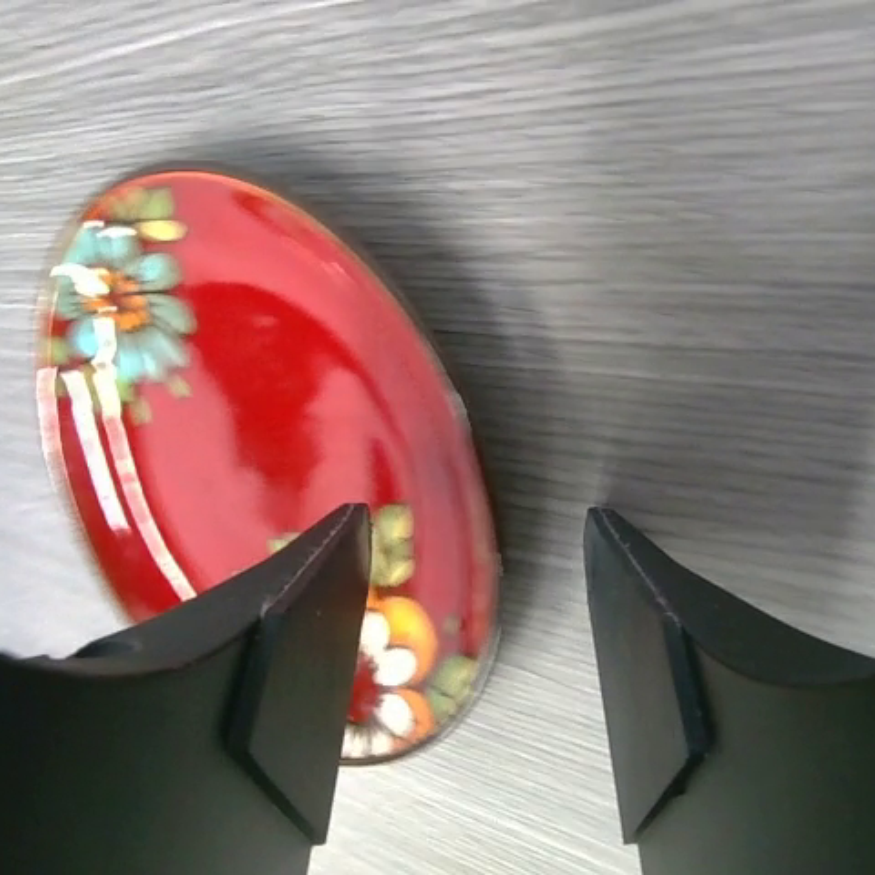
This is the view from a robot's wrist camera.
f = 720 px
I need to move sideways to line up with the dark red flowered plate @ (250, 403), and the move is 5.7cm left.
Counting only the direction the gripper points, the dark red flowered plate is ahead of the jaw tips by 4.0cm.
